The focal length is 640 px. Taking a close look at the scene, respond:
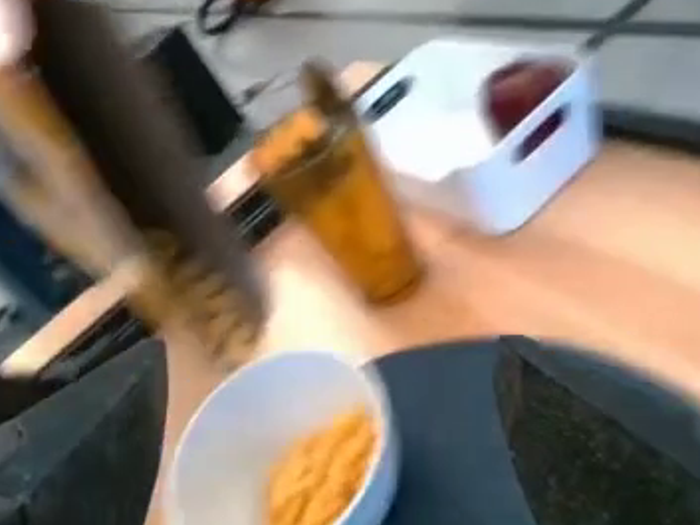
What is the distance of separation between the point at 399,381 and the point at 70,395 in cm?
40.2

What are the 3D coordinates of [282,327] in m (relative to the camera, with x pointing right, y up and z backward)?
(-0.062, -0.058, -0.571)

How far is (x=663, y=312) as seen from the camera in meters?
0.417

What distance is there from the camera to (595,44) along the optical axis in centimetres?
213.1

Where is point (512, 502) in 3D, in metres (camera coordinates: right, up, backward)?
(0.089, -0.134, -0.371)

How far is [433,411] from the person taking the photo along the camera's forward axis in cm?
43.7

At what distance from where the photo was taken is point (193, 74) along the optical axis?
2875 mm

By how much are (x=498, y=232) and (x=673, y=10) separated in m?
1.892

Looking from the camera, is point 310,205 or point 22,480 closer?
point 22,480

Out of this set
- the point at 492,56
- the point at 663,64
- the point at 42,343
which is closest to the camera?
the point at 492,56

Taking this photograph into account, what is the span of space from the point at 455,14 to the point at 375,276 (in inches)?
99.69

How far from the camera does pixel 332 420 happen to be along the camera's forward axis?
16.86 inches

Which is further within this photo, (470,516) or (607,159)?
(607,159)

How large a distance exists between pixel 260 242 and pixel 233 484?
1.042 feet

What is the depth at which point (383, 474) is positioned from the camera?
35.4 centimetres

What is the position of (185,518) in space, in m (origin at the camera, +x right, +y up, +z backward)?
(-0.102, -0.158, -0.387)

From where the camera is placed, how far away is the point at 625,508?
0.259 ft

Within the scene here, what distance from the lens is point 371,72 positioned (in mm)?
831

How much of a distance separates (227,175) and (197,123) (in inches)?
87.00

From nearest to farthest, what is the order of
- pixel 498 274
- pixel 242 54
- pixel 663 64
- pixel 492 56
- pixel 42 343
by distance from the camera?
1. pixel 498 274
2. pixel 492 56
3. pixel 42 343
4. pixel 663 64
5. pixel 242 54

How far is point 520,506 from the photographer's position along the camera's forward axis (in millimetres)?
367

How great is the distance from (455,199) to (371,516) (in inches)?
10.34

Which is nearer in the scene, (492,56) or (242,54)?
(492,56)
